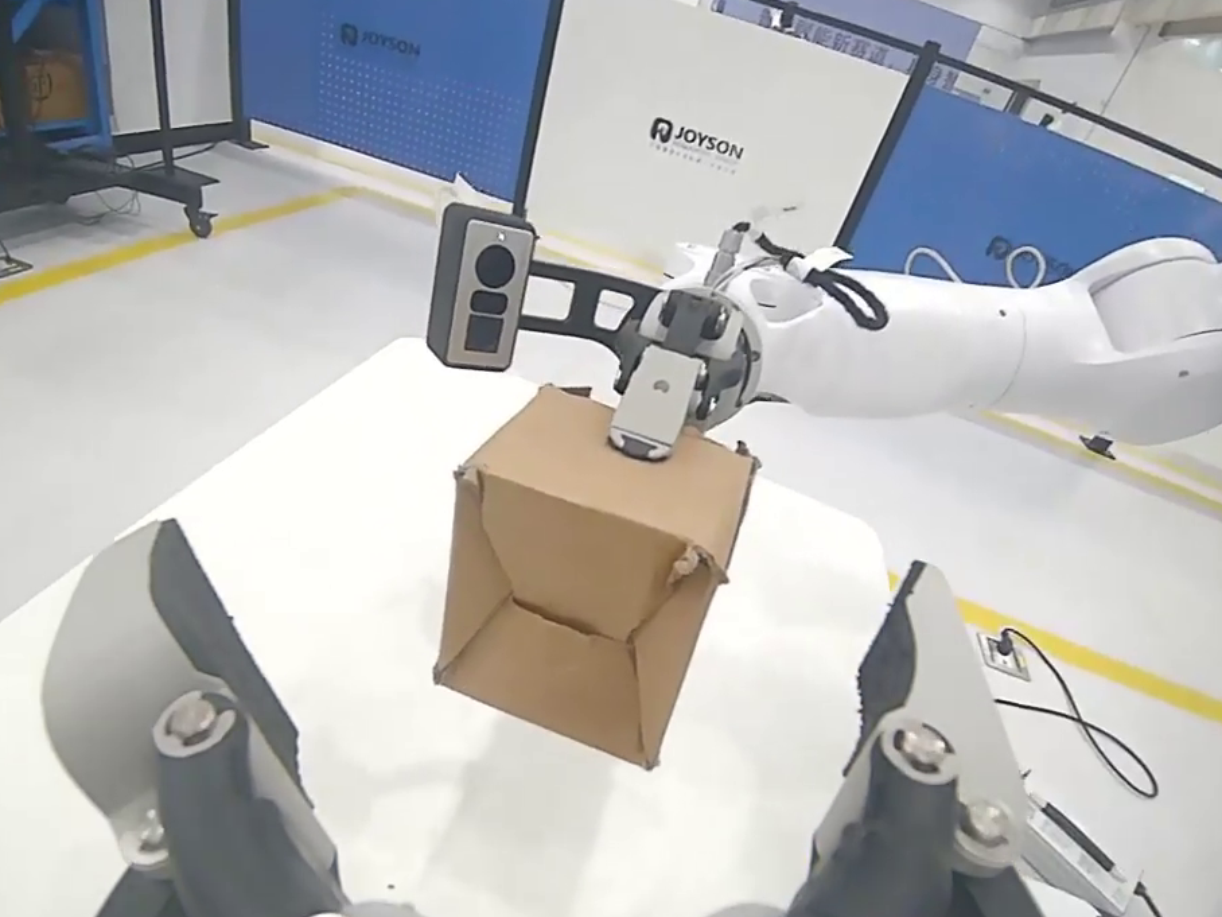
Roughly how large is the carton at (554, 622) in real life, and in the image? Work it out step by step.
True size ~ 9.2 cm
Opposite edges: (518, 718), (619, 454)
Size in the image = sqrt((619 - 518)**2 + (718 - 454)**2) = 283 px
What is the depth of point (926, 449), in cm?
238.1
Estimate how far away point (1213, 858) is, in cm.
122.1
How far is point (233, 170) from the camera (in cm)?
286.5
